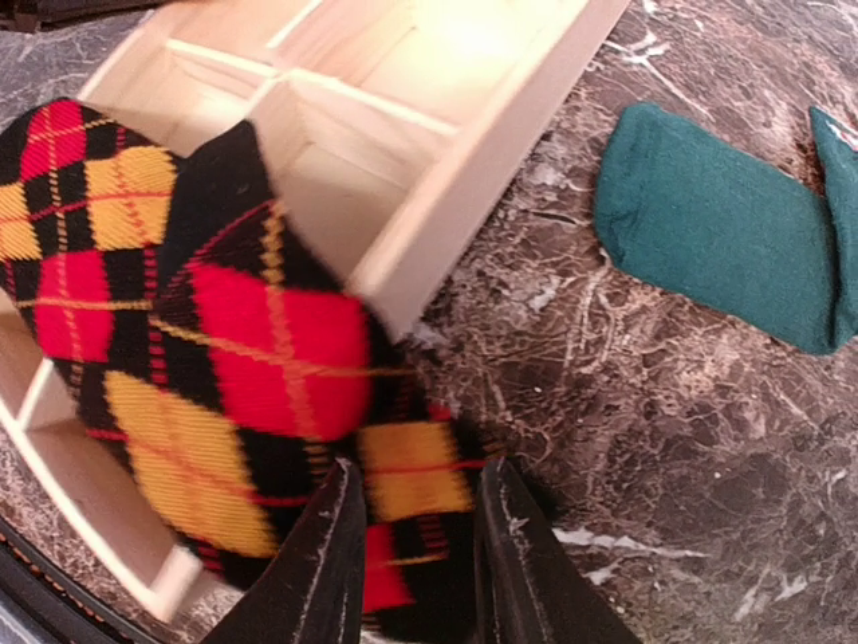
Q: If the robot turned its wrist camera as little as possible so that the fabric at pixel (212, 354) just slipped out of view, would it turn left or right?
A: right
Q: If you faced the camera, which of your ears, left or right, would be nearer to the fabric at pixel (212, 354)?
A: right
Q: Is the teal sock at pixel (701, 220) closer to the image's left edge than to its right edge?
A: no
